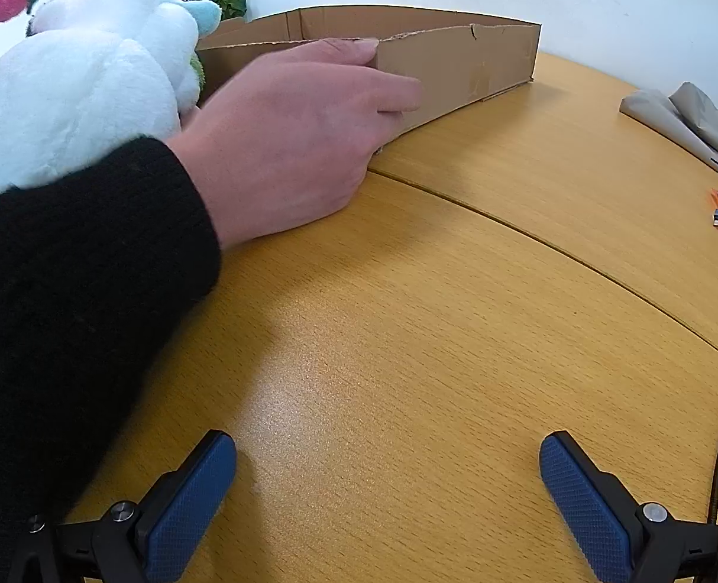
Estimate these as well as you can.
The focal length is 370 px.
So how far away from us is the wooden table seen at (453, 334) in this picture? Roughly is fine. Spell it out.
Fifteen centimetres

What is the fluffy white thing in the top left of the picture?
A plush toy

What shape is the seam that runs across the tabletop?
A gentle curve

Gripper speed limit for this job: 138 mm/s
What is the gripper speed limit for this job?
The gripper speed limit is 138 mm/s.

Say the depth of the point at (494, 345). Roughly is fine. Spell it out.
Fourteen centimetres

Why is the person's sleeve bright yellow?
It isn't; the sleeve is black.

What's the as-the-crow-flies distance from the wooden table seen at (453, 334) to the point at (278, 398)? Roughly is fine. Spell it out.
Eight centimetres

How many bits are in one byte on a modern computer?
Eight bits

